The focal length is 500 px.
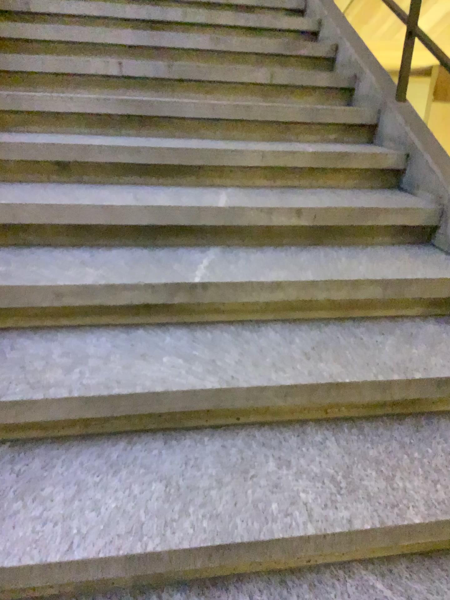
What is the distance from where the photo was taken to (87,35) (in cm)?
262

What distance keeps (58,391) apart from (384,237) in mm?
1306

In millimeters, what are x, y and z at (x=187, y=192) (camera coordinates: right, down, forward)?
(-135, -375, 1860)

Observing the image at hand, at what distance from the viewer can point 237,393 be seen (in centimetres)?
126

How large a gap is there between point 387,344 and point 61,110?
1.64 meters

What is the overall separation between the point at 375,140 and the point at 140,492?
6.31 feet

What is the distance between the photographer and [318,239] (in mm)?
1844

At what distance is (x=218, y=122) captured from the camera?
93.5 inches

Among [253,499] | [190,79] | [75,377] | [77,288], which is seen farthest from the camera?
[190,79]

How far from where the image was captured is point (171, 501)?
3.54ft

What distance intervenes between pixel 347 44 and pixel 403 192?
1098 millimetres

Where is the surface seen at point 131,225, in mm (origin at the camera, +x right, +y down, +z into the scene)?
(-335, -247, 1811)

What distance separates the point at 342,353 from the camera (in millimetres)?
1411

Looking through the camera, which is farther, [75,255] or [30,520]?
[75,255]

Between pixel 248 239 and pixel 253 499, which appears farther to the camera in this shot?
pixel 248 239

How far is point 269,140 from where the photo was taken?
7.78 ft

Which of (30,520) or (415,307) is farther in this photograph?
(415,307)

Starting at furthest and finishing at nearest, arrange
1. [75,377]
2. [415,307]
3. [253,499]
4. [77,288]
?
[415,307] > [77,288] > [75,377] > [253,499]

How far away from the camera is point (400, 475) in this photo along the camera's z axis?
1183mm

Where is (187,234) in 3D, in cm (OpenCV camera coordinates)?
(-13, -21, 180)

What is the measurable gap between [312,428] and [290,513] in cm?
31

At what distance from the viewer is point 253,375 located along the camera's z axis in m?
1.29

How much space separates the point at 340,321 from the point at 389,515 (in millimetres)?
657
